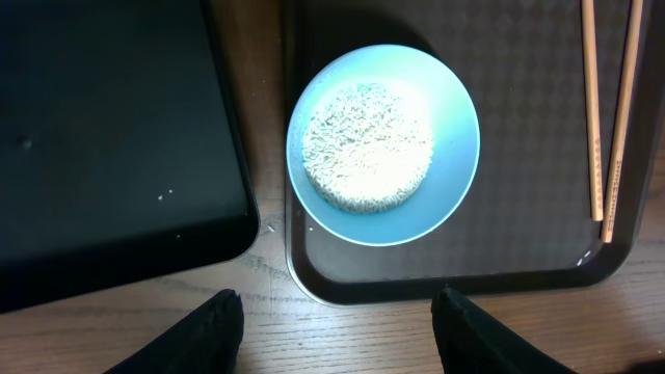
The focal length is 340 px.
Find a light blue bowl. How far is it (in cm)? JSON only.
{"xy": [393, 65], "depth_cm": 21.4}
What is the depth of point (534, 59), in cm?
25.9
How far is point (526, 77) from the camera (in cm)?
26.0
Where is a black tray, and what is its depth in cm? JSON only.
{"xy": [515, 243], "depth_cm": 28.8}
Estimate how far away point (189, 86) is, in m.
0.22
